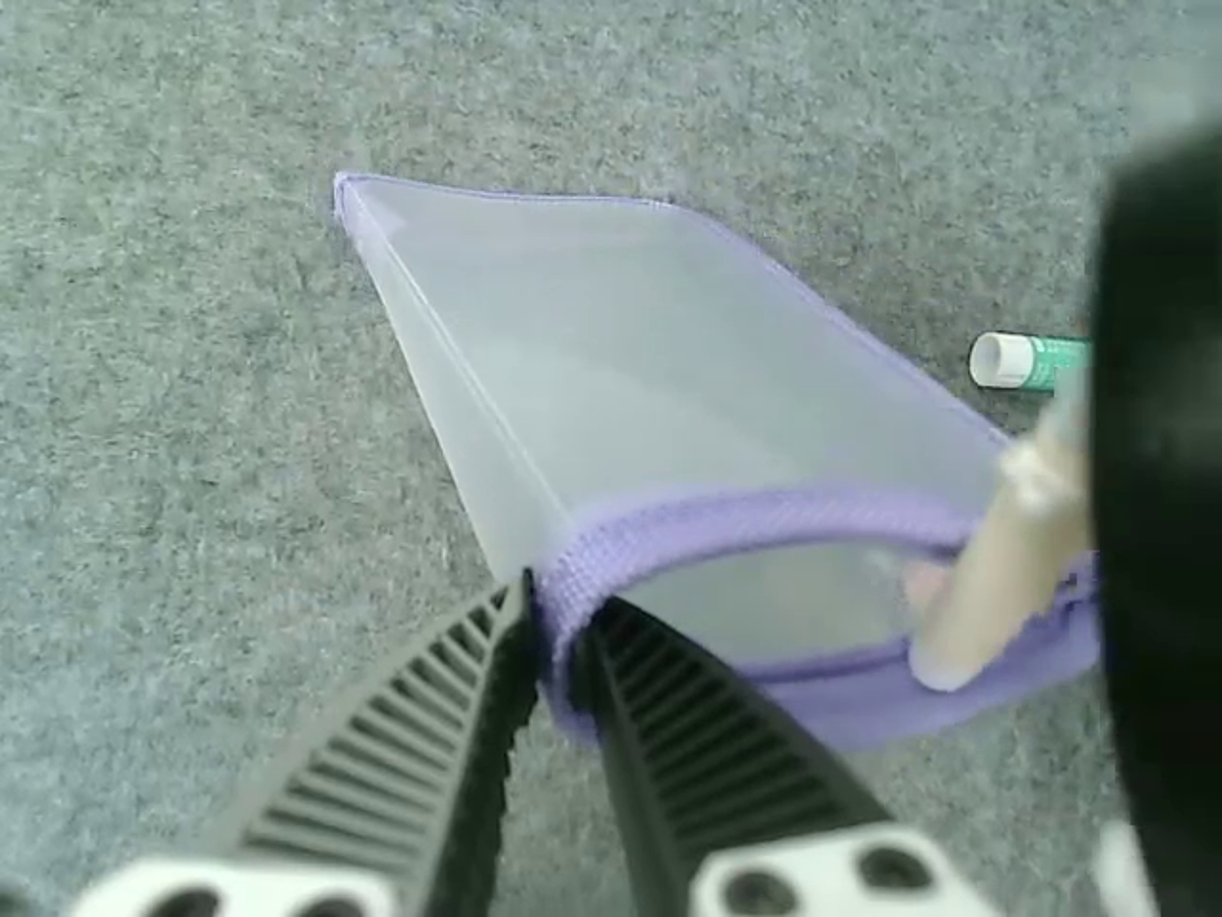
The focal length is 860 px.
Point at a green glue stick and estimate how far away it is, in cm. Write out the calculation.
Position in the image: (1007, 362)
Edges: (1027, 388), (1030, 336)
Size in the image = sqrt((1030 - 1027)^2 + (388 - 336)^2) = 52 px
True size: about 1.9 cm
Distance = focal length * true size / size in the image = 860 * 1.9 / 52 = 31.4 cm
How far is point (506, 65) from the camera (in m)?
0.314
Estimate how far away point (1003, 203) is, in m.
0.346
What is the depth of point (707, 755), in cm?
9.3
